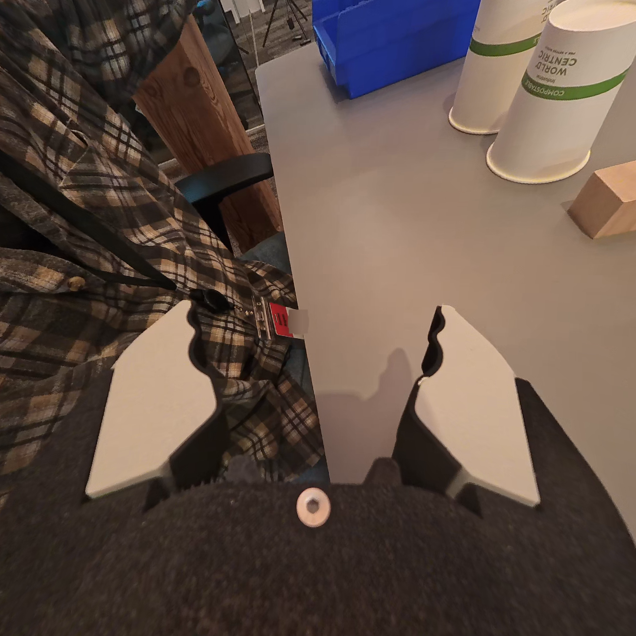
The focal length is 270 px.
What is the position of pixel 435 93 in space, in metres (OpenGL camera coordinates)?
(0.166, 0.319, -0.389)

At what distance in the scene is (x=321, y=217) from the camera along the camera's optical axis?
1.076ft

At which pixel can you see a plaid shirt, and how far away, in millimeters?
(77, 168), 241 millimeters

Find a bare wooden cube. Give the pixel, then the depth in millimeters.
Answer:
[611, 199], 210 millimeters

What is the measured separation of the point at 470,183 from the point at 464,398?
11.93 inches

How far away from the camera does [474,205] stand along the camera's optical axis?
28.1cm

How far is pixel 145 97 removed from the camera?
2.020ft

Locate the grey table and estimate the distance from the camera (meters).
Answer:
[378, 221], 0.304 meters

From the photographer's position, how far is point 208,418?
68mm

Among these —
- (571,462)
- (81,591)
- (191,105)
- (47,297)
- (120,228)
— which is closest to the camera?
(81,591)

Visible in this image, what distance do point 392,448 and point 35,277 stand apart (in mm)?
277

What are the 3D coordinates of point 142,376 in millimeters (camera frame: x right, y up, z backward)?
(-51, -17, -80)

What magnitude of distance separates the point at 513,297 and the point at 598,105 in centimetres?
16.7

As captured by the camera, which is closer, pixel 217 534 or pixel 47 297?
pixel 217 534

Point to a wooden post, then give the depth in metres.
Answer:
[201, 107], 0.650 metres

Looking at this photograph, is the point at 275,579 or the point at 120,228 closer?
the point at 275,579

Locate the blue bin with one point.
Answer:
[388, 36]

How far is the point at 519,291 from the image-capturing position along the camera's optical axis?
0.754ft

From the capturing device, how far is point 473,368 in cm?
8.6

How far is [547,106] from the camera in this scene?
22.9cm

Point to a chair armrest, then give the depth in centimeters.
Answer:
[225, 174], 51.4 centimeters

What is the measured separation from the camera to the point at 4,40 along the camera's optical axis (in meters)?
0.234

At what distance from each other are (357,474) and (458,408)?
0.152 m
